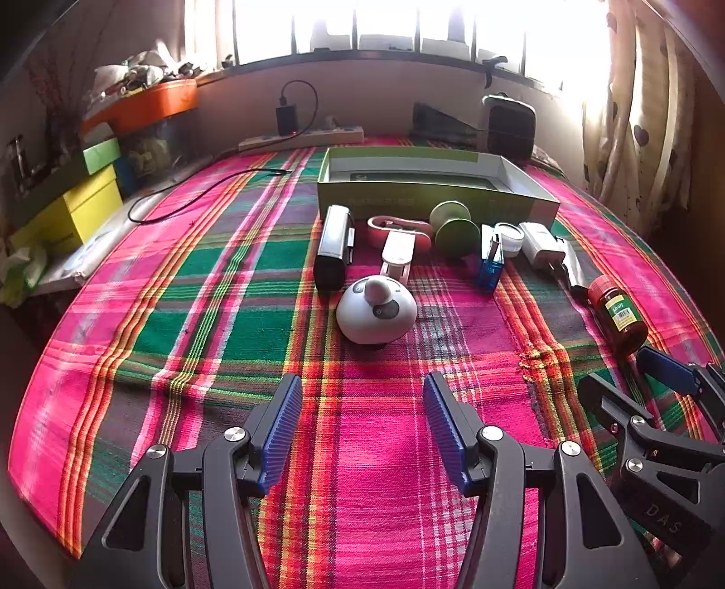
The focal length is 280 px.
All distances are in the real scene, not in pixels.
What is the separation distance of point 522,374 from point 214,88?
2.524ft

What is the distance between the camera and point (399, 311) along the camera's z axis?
0.134 meters

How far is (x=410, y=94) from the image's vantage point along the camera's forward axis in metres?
0.491

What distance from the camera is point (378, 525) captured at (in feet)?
0.267

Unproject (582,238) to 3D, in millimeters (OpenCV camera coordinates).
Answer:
(250, -78, 236)

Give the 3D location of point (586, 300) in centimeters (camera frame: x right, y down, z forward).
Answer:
(17.5, -0.6, 16.6)

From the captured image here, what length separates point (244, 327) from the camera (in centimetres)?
15.3

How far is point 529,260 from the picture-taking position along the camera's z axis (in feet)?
0.632

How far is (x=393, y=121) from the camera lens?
1.768 ft

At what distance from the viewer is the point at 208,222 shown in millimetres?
254

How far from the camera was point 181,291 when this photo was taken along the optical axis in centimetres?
17.8

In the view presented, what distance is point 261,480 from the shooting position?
6.1 centimetres

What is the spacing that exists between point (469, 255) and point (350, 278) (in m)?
0.095

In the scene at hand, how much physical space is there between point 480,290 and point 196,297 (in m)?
0.195

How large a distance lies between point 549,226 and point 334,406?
27.3cm

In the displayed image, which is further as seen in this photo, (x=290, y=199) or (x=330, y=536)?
(x=290, y=199)

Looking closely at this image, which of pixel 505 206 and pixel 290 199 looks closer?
pixel 505 206

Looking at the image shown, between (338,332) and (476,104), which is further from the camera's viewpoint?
(476,104)

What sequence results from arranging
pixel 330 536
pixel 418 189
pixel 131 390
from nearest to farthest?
pixel 330 536 < pixel 131 390 < pixel 418 189

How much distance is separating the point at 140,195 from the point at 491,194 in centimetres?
57.9

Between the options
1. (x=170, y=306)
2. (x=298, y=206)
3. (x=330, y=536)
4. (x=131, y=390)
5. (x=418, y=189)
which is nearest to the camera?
(x=330, y=536)

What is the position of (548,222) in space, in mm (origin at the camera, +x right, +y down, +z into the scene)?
(194, -89, 233)

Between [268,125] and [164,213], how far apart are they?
0.383 meters
